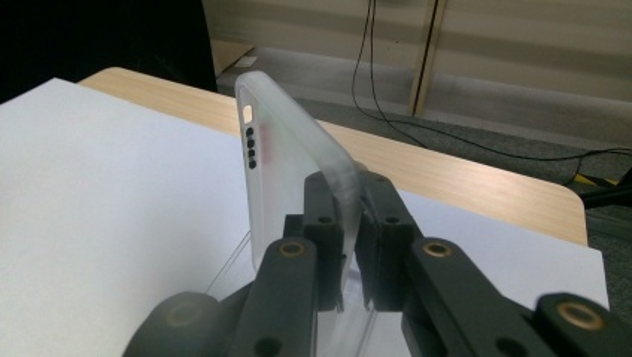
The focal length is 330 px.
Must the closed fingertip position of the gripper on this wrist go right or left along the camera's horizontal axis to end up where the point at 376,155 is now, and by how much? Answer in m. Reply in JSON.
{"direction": "right", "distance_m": 0.070}

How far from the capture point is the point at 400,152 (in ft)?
1.39

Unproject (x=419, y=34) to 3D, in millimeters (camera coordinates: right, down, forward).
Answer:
(418, -574, 1293)

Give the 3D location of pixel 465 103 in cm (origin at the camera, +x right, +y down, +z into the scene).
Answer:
(75.4, -37.4, 161.8)

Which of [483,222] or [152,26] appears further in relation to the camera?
[152,26]

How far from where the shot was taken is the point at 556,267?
277 millimetres

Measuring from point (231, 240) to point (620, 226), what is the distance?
146.7 cm

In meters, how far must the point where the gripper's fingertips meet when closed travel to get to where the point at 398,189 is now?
0.25

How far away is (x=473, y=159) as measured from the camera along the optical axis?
1.42 m

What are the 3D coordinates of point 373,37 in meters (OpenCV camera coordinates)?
(0.244, -0.590, 1.359)

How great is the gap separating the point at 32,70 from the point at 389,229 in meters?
1.12

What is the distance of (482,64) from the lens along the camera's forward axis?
128.4 centimetres

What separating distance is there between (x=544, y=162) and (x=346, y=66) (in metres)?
1.14

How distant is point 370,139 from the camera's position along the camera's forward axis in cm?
44.6

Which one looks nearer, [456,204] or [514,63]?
[456,204]

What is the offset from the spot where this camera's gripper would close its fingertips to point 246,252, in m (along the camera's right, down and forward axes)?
(-0.072, 0.062, 0.187)

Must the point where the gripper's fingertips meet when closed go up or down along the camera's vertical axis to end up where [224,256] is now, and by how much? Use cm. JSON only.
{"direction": "down", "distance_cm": 6.6}

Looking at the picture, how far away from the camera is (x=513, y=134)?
4.985 ft

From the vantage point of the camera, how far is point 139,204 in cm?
34.6

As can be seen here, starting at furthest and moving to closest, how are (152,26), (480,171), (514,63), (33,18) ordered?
(514,63)
(152,26)
(33,18)
(480,171)

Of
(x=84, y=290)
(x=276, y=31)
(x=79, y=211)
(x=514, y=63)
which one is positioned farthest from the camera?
(x=276, y=31)

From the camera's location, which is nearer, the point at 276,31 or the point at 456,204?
the point at 456,204

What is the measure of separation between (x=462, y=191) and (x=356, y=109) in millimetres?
1385

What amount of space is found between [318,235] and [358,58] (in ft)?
4.83

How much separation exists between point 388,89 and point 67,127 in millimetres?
1431

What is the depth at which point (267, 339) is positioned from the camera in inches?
1.87

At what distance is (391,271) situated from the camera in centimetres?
7.6
